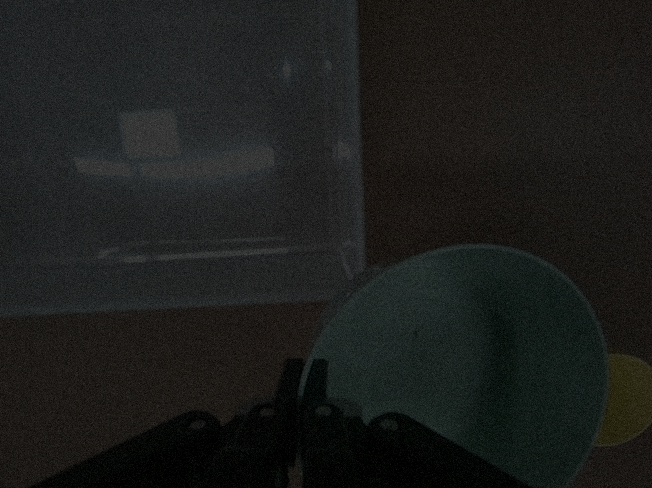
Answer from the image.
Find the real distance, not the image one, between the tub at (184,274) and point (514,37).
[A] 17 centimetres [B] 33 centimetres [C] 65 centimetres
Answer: B
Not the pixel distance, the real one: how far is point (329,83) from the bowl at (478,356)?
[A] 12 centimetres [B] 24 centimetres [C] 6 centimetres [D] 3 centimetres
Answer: B
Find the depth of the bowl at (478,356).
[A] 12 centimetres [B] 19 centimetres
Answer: B
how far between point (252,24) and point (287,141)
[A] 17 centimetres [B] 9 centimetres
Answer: B
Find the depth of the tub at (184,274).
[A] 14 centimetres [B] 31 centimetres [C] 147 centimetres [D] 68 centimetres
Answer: B
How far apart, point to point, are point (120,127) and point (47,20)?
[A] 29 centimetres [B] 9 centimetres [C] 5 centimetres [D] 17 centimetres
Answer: B
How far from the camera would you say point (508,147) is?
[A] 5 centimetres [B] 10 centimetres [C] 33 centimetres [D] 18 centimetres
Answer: C
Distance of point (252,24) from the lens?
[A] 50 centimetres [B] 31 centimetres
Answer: B
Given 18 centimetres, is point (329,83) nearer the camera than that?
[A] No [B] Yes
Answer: A
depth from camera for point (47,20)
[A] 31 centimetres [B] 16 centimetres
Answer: A
